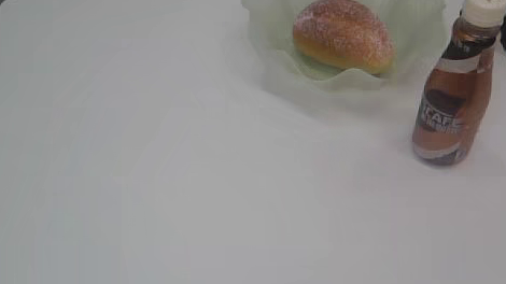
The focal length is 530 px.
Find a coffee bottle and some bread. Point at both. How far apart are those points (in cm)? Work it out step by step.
Coffee bottle: pixel (455, 96), depth ≈ 43.1 cm
Bread: pixel (336, 29), depth ≈ 52.3 cm
Gap in the image plane ≈ 12.8 cm
Depth gap = 52.3 - 43.1 = 9.2 cm
Straight-line distance = √(gap in the image plane² + depth gap²) = √(12.8² + 9.2²) = 15.8 cm
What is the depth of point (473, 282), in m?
0.429
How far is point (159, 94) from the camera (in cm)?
53.7
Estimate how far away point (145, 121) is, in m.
0.515
